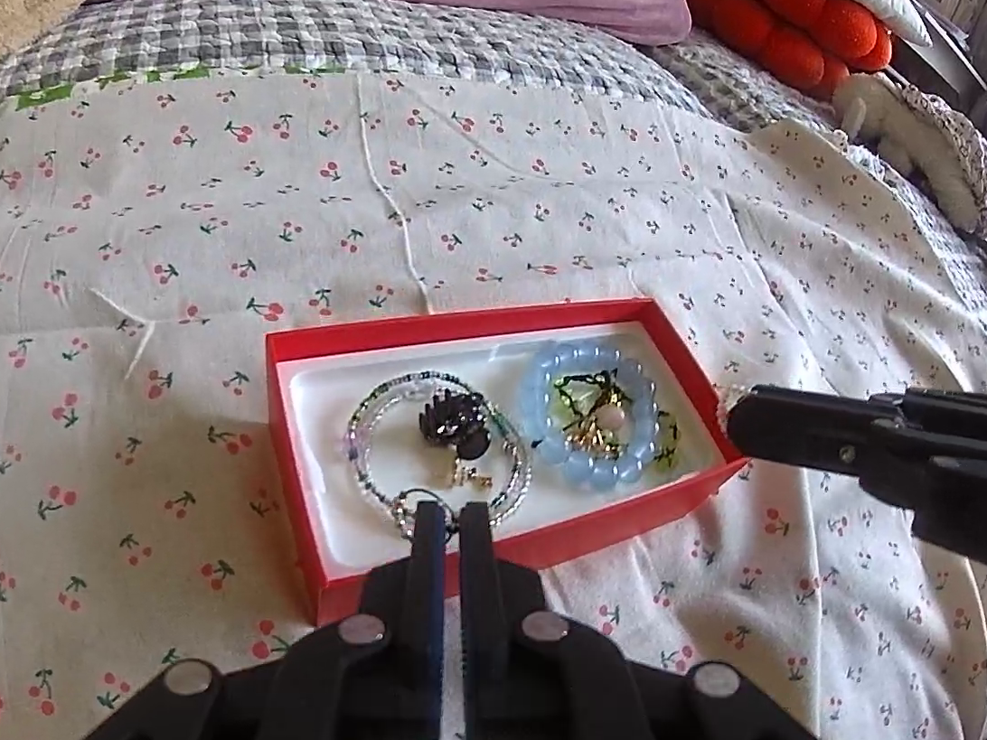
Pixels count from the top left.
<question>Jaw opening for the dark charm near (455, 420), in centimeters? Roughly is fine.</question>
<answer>2</answer>
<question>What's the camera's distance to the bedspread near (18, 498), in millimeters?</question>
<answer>169</answer>
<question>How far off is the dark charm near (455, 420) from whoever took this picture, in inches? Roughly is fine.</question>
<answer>8</answer>
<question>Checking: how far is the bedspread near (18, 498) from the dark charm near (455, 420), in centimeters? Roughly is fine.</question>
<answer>18</answer>
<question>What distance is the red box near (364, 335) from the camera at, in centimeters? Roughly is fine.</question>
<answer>20</answer>
